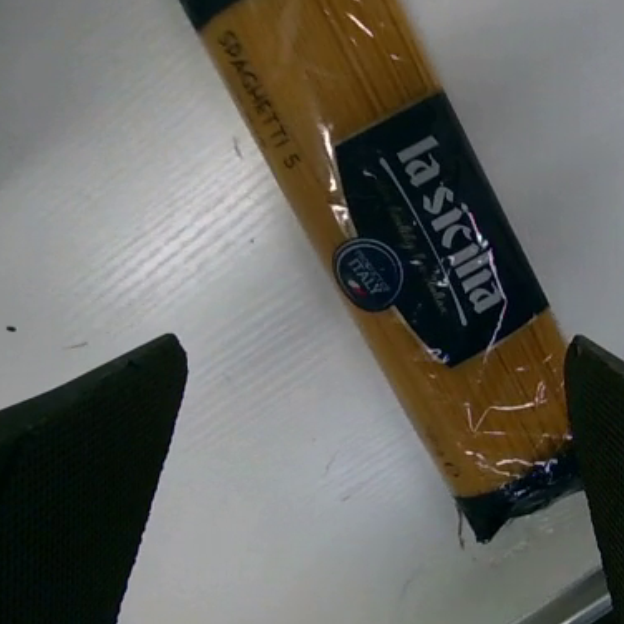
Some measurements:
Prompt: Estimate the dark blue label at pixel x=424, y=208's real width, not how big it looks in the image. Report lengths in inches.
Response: 2.8 in.

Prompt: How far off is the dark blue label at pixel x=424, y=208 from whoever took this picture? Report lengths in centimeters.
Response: 25.8 cm.

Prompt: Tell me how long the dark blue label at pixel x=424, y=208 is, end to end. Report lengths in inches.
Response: 3.9 in.

